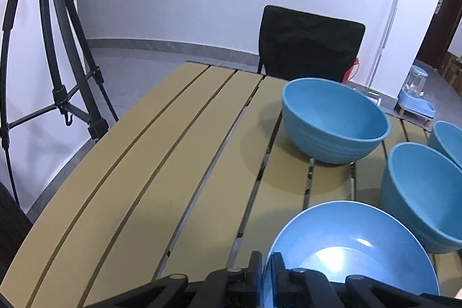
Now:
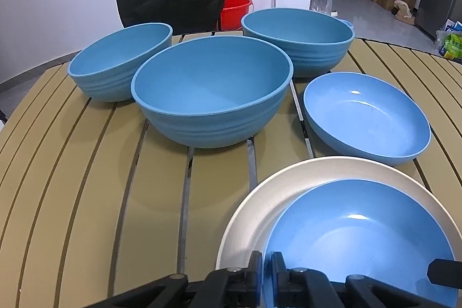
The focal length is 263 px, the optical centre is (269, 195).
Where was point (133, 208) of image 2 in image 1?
hidden
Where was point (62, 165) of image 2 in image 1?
[259, 207]
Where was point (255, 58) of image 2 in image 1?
[448, 180]
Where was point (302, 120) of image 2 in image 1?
hidden
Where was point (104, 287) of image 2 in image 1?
out of view
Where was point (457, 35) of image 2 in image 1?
out of view
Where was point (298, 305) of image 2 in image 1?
on the gripper
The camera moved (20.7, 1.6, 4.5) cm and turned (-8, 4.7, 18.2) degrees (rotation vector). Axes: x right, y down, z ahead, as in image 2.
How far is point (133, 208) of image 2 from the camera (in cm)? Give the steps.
In image 1: hidden, so can't triangulate
Depth by eye ~ 20.9 cm
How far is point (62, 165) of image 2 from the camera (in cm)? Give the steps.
In image 1: (259, 207)
Lens distortion: too large to triangulate
Depth by eye ~ 23.3 cm
